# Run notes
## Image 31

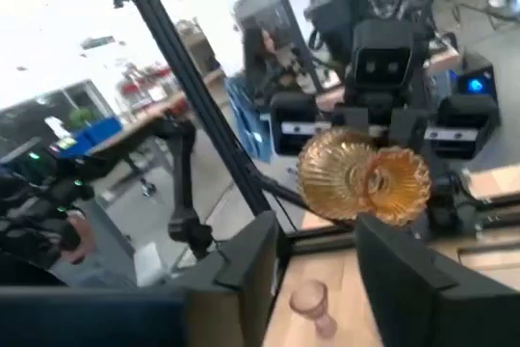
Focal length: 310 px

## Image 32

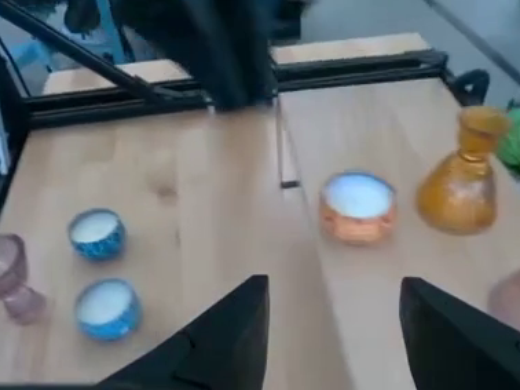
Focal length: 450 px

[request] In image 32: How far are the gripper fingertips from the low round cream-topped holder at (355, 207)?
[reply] 247 mm
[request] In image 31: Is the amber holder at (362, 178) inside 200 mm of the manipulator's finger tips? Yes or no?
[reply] yes
